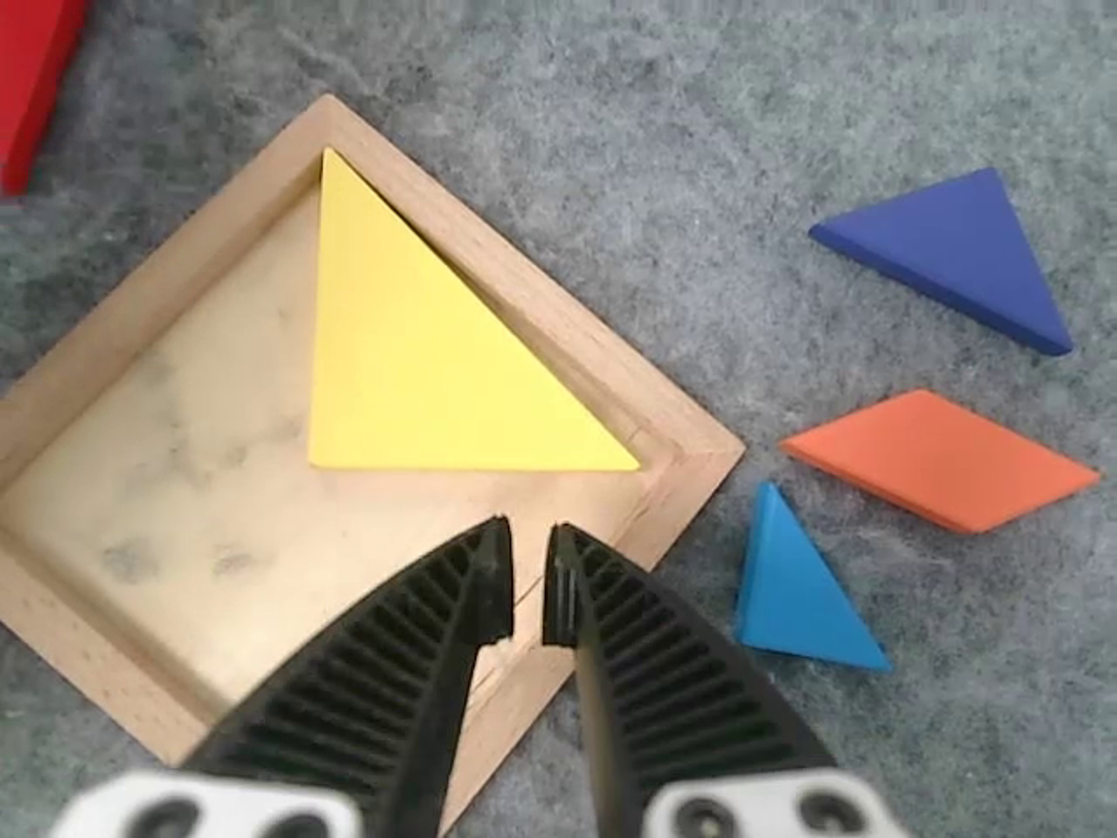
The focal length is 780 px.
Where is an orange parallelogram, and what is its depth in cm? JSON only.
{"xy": [943, 460], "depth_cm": 17.5}
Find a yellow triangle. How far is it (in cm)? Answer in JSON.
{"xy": [419, 350], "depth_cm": 16.5}
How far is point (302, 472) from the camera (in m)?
0.17
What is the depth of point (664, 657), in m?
0.10
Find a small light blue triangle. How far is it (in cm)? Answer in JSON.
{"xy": [796, 594], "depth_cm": 16.7}
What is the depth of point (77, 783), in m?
0.15
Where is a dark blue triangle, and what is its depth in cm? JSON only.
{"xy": [950, 254], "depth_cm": 18.5}
